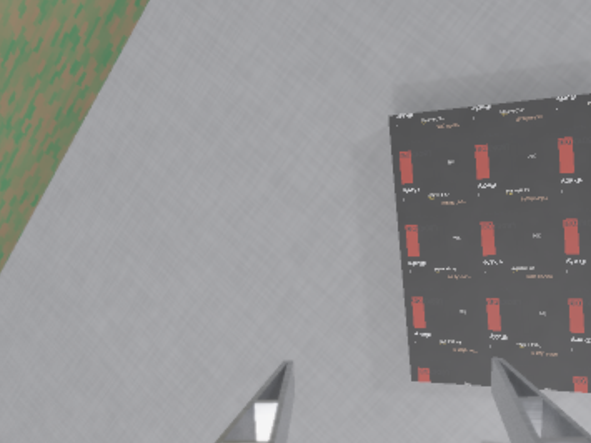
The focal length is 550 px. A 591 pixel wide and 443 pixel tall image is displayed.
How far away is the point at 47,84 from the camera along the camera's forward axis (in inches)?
56.15

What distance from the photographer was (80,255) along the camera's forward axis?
0.569 m

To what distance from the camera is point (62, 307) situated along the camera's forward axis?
1.939ft

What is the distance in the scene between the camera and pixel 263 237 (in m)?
0.477

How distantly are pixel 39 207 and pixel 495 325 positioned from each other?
454mm

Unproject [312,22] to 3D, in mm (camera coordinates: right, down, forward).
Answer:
(13, -156, 427)

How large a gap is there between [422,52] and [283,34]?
115mm

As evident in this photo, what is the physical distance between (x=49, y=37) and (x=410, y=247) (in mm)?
1306

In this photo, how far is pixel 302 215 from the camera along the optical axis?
0.458 meters

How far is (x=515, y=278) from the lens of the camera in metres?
0.370

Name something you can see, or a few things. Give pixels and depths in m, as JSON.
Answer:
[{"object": "book", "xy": [503, 243], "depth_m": 0.370}]

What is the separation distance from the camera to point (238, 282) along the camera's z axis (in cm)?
49.5

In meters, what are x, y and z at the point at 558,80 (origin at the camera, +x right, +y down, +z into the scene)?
(0.179, -0.095, 0.359)

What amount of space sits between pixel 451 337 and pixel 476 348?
0.019 meters

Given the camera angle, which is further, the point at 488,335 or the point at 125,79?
the point at 125,79

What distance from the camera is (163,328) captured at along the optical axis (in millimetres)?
539
